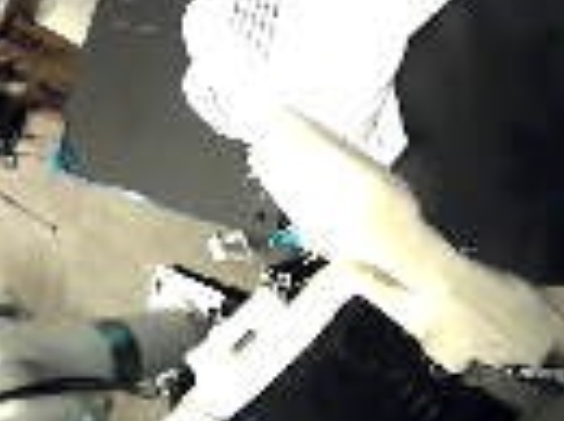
deeper object, the spot at pixel 36,197 vs the spot at pixel 36,45: the spot at pixel 36,197
the spot at pixel 28,158 range from camera: 2.167 m
dist the spot at pixel 106,162 to the spot at pixel 110,240: 1.285 m
the spot at pixel 483,36 z distance from camera: 0.280 m
viewer distance to the spot at pixel 132,332: 0.395 m
depth of the spot at pixel 110,240: 1.637 m
